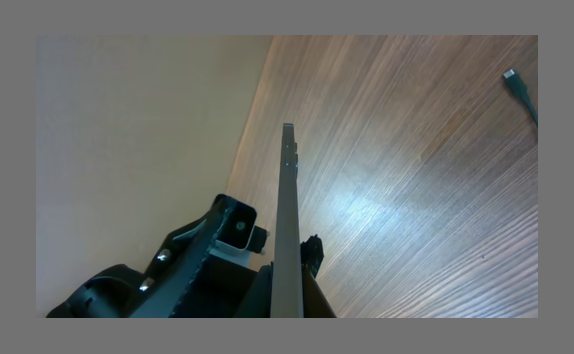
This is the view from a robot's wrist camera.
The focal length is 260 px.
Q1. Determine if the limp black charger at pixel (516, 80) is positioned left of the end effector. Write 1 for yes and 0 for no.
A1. 0

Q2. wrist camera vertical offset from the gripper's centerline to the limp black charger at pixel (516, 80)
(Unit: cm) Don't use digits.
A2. up by five centimetres

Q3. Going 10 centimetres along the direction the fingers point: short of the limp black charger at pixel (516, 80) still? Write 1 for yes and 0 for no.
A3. 1

